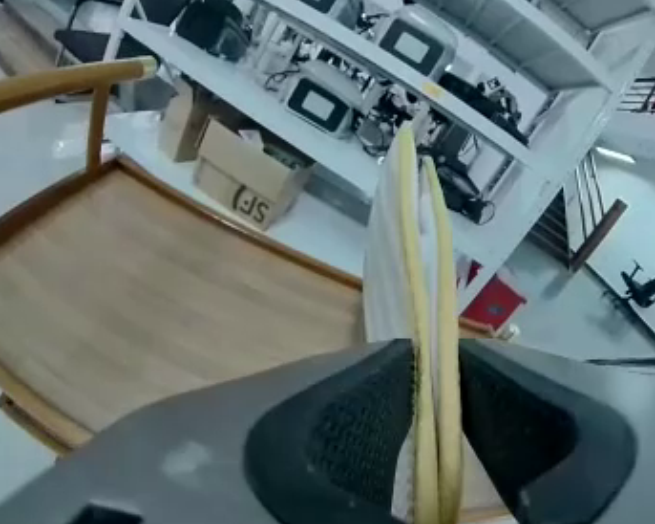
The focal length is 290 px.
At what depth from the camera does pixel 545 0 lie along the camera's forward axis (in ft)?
2.596

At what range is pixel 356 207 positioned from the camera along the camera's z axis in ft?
5.893

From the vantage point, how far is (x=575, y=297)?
266.4cm

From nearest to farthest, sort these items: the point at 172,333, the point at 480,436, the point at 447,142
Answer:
the point at 480,436 → the point at 172,333 → the point at 447,142

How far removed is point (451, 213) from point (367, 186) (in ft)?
1.572

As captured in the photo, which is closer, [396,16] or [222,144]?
[396,16]

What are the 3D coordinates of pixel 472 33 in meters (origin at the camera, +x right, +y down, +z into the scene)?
(0.649, -1.128, 1.016)

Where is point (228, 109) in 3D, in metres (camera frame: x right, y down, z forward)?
(-0.470, -0.634, 1.201)

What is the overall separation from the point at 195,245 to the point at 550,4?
180.4 cm

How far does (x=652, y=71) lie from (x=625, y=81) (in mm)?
5382

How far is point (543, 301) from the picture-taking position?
2.283 m

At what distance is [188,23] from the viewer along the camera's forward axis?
1.123 meters

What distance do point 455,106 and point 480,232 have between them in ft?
2.128

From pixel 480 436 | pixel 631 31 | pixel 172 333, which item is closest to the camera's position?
pixel 480 436

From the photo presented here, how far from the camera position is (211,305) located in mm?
317

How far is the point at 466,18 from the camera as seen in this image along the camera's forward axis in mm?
920

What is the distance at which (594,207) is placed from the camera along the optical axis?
3241mm

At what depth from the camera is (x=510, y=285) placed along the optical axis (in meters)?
1.100

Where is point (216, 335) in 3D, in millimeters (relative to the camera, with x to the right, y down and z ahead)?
(-108, 72, 296)

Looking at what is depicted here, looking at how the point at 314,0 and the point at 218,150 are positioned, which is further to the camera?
the point at 218,150

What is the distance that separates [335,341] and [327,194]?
1487 mm

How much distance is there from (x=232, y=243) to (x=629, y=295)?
486.1 cm

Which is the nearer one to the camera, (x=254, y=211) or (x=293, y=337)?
(x=293, y=337)
